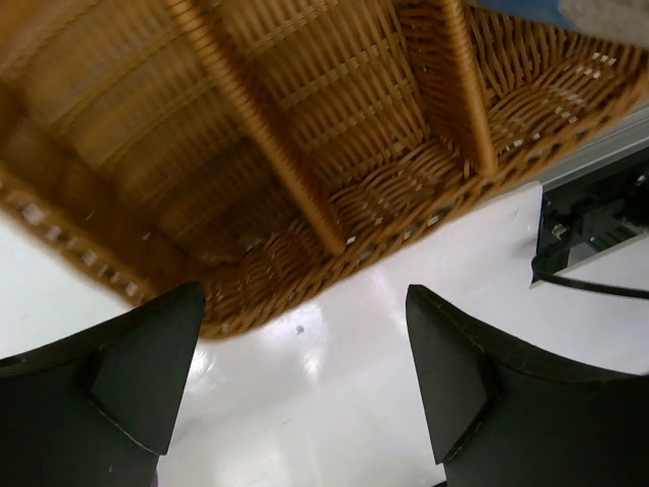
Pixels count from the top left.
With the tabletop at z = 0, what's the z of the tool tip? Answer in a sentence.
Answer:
The drop is 4.2 inches.
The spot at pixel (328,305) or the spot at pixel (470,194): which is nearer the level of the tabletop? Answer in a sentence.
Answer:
The spot at pixel (328,305) is lower.
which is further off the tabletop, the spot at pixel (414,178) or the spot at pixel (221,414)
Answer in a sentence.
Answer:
The spot at pixel (414,178) is higher.
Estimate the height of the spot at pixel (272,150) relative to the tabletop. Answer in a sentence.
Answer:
Its height is 2.3 inches.
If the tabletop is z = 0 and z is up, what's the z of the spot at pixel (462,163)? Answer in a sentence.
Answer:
It's 1.6 inches up.
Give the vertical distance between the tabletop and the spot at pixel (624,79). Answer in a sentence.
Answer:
It's 1.9 inches up.
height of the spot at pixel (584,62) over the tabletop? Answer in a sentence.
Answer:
Its height is 1.0 inches.
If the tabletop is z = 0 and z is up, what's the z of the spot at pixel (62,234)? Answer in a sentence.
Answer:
Its height is 2.1 inches.
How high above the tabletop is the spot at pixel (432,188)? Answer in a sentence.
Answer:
It's 1.7 inches up.
